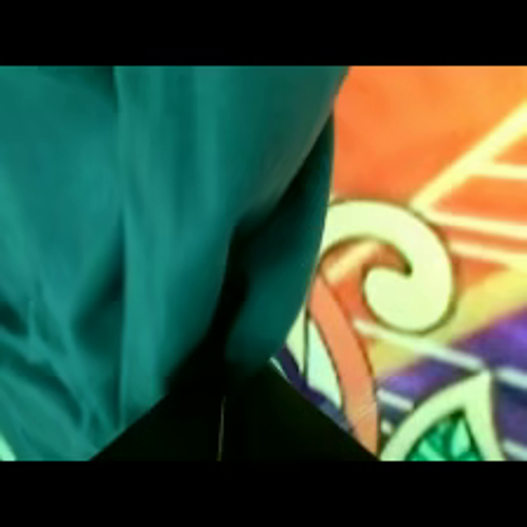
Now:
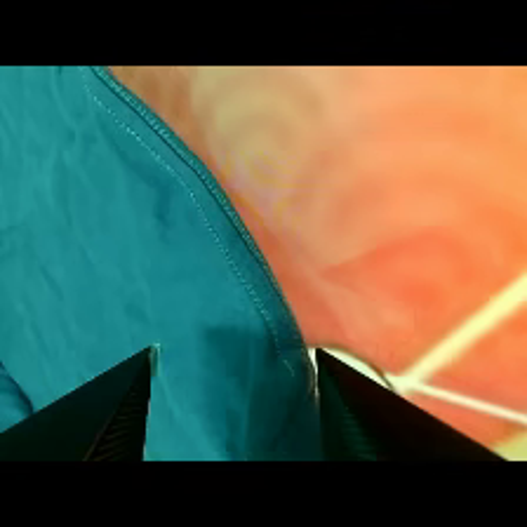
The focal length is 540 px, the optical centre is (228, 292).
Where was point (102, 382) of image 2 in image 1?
on the gripper
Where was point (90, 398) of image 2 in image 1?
on the gripper
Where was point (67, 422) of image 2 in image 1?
on the gripper
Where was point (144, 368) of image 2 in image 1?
on the gripper
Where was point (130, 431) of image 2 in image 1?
on the gripper
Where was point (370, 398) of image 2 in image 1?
on the gripper
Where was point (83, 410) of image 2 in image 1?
on the gripper
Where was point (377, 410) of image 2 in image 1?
on the gripper
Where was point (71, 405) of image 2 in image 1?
on the gripper
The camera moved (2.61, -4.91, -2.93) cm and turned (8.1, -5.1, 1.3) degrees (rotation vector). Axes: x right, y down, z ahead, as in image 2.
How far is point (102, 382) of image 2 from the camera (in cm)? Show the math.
Same point in image 1: it moves with the camera, so can't triangulate
Estimated depth ≈ 16.3 cm
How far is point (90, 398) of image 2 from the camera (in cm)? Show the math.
Same point in image 1: it moves with the camera, so can't triangulate
Estimated depth ≈ 15.0 cm
